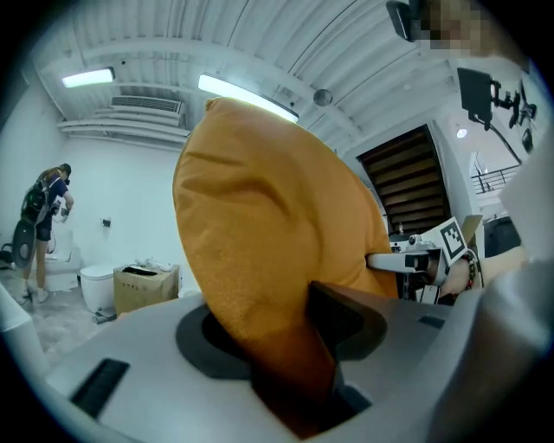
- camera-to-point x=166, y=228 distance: 1.6 meters
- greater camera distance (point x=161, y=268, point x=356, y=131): Point x=356, y=131
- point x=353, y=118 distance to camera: 1.5 meters
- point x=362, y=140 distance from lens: 1.6 meters
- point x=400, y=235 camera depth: 1.7 meters
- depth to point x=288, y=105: 1.4 meters
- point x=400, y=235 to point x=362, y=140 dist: 1.6 meters
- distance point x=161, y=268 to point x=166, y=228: 0.7 meters
